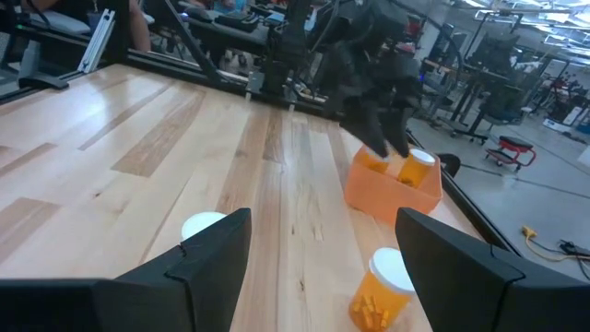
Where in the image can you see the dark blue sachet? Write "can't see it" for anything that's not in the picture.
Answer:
can't see it
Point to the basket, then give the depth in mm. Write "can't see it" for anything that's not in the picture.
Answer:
(x=392, y=195), 411mm
